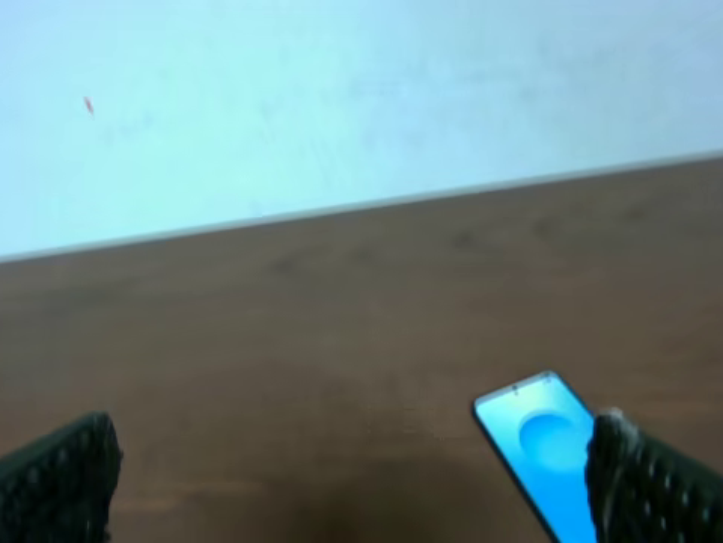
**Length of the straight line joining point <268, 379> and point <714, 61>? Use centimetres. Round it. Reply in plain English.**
The vector from point <268, 379> to point <714, 61> has a length of 61 cm.

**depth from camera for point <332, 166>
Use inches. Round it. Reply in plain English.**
The camera is separated from point <332, 166> by 23 in.

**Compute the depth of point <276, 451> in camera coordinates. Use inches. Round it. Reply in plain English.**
From where the picture was taken, point <276, 451> is about 14 in away.

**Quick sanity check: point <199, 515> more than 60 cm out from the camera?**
No.

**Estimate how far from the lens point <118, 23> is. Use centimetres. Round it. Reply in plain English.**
Seen from the camera, point <118, 23> lies at a depth of 46 cm.

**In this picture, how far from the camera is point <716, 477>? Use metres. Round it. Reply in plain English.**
The z-distance from the camera to point <716, 477> is 0.07 m.

